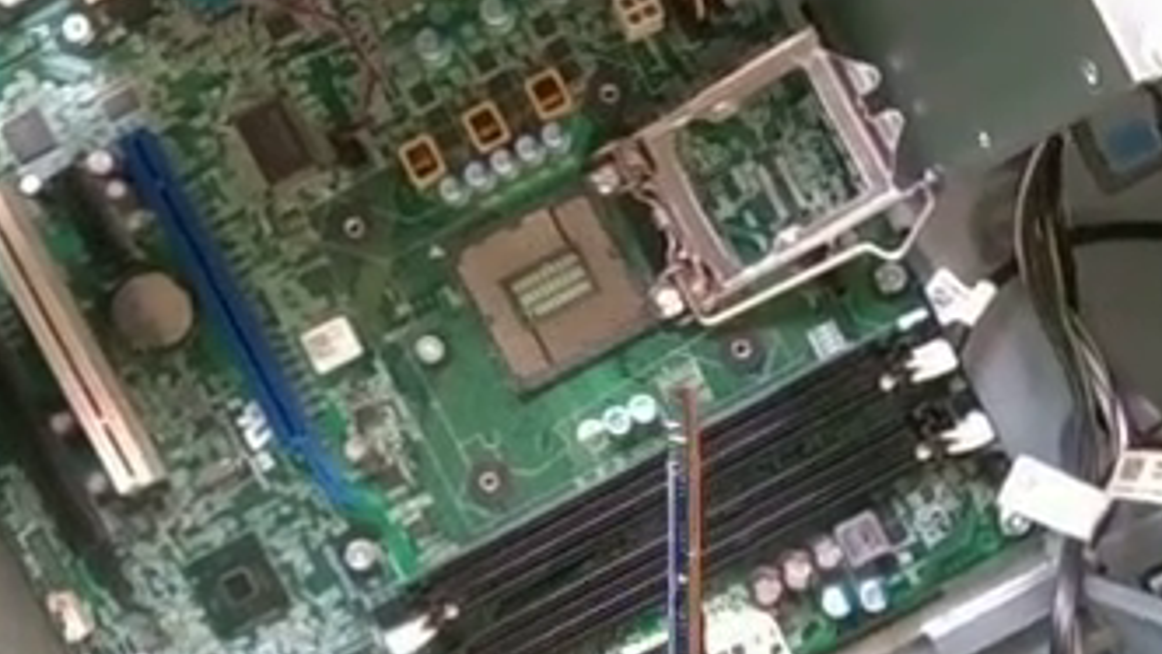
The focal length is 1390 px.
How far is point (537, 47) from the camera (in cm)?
35.8
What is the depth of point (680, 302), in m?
0.360
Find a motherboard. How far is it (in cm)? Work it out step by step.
Location: (299, 281)
Edges: (15, 545), (887, 122)
Apparent span = sqrt((887 - 15)^2 + (545 - 122)^2) = 969 px
Physical span: about 24.9 cm
Depth = focal length * physical span / apparent span = 1390 * 24.9 / 969 = 35.7 cm
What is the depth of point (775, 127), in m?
0.359
